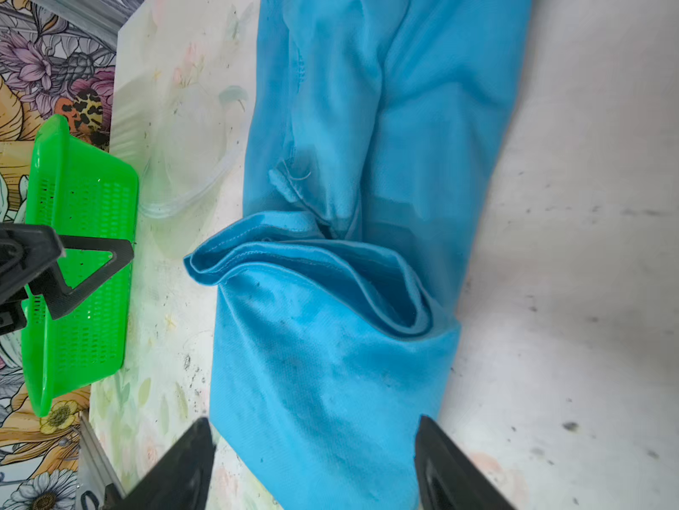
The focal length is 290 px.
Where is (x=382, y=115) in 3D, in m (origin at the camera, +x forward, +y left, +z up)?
(0.174, -0.024, 0.076)

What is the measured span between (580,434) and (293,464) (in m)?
0.145

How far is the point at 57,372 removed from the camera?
12.93 inches

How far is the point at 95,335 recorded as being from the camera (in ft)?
1.194

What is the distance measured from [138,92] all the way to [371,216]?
0.471 metres

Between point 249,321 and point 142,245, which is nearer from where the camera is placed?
point 249,321

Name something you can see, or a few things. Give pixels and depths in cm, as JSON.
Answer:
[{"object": "stitched hem", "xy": [310, 256], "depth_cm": 15.3}]

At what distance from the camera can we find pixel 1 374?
44.2 cm

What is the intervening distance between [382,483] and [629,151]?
17.0 centimetres

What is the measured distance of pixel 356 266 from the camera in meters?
0.145

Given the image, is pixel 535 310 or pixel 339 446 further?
pixel 339 446

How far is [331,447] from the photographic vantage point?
6.17 inches

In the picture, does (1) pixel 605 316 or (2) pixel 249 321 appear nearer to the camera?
(1) pixel 605 316

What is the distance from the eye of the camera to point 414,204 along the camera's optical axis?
0.156m

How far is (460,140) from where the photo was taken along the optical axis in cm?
14.5

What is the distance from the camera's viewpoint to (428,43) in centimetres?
16.2

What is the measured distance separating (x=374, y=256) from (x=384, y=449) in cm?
9.0

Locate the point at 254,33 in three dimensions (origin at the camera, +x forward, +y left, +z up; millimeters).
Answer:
(264, 79, 188)
